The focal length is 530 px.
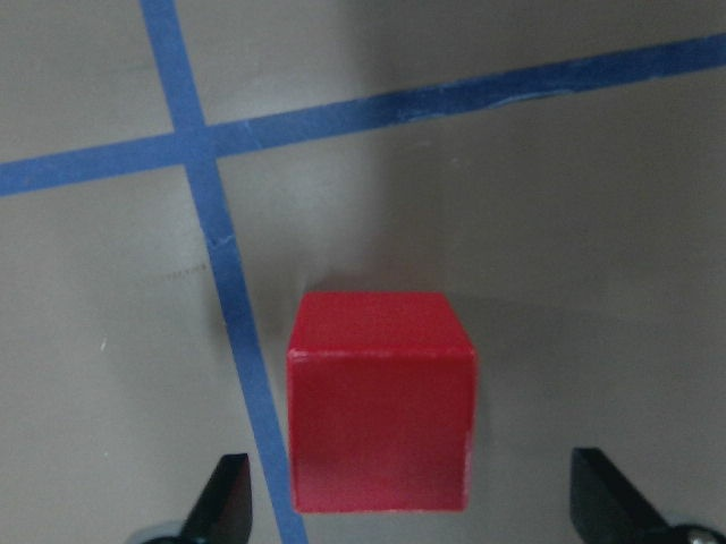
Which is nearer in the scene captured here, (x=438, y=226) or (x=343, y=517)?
(x=438, y=226)

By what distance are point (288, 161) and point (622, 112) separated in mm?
108

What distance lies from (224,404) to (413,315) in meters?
0.081

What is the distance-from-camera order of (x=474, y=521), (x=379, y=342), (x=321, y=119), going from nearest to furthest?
(x=379, y=342) < (x=321, y=119) < (x=474, y=521)

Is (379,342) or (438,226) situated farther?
(438,226)

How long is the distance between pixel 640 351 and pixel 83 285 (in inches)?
7.78

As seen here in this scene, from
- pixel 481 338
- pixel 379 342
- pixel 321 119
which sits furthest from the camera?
pixel 481 338

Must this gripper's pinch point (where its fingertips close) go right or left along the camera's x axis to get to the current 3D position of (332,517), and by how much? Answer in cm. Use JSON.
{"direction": "left", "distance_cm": 2.5}

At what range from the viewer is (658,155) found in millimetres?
172

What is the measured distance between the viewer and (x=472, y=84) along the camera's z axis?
164 mm

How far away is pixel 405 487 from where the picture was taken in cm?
14.5

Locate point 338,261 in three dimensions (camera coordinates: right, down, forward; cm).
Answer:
(-0.9, -0.4, 17.9)

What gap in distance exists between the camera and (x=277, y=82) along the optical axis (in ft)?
0.533

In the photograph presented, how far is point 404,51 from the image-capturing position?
0.161 meters

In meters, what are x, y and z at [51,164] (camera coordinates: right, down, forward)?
(-0.100, -0.035, 0.167)

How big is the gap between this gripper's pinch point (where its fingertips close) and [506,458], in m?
0.060

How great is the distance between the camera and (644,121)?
0.554ft

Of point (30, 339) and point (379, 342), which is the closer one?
point (379, 342)

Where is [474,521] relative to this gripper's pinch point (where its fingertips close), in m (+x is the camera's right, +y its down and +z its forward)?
(0.031, 0.042, 0.049)

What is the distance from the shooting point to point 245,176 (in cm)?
17.0

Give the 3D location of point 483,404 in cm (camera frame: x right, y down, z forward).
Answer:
(4.4, 4.8, 19.5)

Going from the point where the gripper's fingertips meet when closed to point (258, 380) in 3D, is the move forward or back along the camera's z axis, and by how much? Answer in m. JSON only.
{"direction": "forward", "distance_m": 0.030}

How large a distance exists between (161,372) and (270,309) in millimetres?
46

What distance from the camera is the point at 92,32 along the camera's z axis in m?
0.157

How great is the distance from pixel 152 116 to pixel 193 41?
0.086 ft

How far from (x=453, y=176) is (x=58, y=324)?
0.472 feet

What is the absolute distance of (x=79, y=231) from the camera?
0.567 ft
